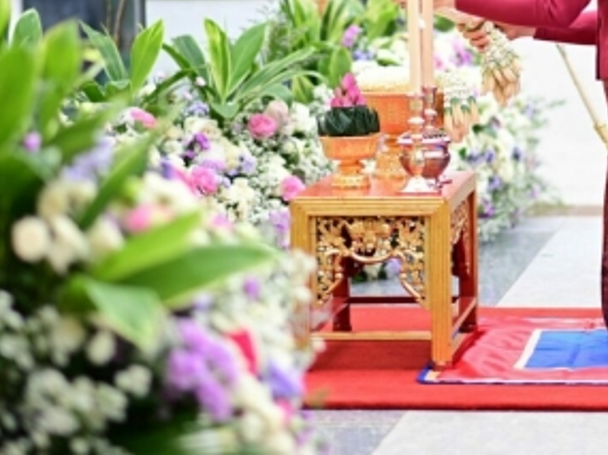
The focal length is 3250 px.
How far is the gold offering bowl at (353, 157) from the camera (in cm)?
745.9
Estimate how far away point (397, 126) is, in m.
7.69
